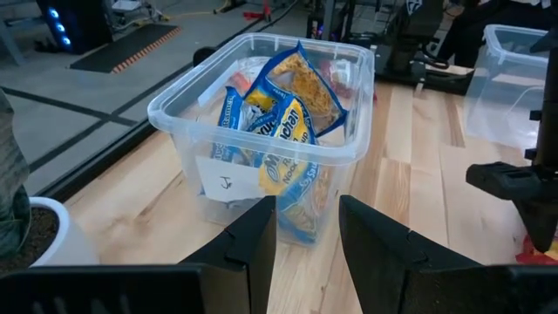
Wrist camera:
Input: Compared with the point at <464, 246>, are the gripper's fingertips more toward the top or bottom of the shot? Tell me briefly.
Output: The gripper's fingertips are nearer the top of the shot than the point at <464, 246>.
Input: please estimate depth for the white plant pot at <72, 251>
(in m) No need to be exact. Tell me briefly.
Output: About 0.24 metres.
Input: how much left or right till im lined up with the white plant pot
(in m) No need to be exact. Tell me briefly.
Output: Maybe 0.19 metres to the left.
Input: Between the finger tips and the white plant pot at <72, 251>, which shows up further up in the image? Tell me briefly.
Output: In the image, the finger tips appear further up.
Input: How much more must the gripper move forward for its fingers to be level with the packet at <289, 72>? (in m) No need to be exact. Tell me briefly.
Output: Around 0.31 metres forward.
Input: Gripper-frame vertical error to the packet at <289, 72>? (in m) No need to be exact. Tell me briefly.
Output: The packet at <289, 72> is 0.03 metres up.
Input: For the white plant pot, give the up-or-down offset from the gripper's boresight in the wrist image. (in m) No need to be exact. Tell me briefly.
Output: Looks like 0.10 metres down.
